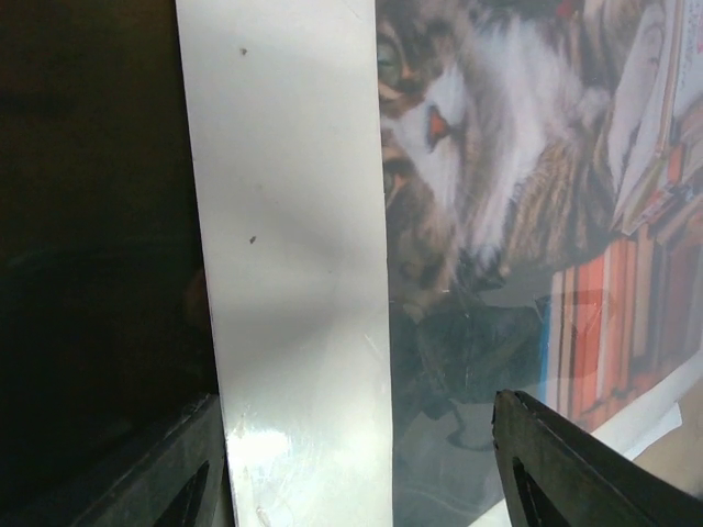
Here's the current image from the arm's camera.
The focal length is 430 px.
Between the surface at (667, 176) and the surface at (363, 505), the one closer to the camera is the surface at (363, 505).
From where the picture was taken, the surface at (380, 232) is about 12.1cm away.
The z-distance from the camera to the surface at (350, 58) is 10.7cm.
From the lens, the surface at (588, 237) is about 19.1cm away.
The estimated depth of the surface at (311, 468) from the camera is 11.7cm.
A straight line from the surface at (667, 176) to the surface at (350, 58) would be 21.7cm long.
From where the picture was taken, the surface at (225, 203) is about 9.3cm away.
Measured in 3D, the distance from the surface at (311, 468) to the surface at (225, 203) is 7.5cm.
